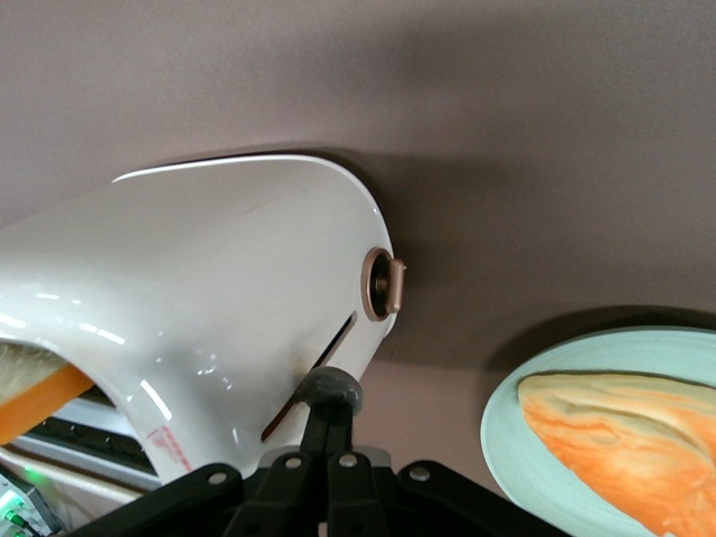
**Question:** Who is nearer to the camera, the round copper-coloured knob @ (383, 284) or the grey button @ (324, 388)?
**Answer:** the grey button

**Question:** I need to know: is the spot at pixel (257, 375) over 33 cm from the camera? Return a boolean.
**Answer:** false

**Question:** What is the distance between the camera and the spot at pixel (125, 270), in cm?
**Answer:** 14.5 cm

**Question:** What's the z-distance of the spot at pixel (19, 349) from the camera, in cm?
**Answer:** 18.1 cm

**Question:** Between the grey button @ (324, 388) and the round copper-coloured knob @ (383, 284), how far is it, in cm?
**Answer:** 8.5 cm

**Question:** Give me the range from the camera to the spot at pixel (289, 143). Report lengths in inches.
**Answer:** 10.2 in

